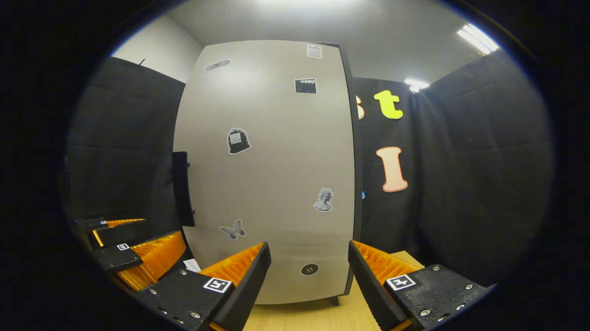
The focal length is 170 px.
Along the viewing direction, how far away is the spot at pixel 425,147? 74.9 cm from the camera.
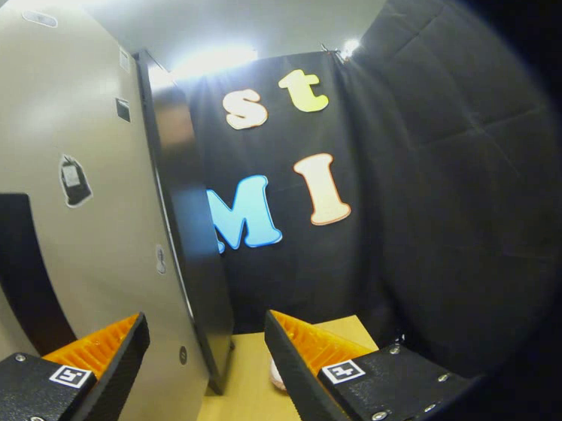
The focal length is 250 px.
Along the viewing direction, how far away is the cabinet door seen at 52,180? 12.8 cm from the camera.
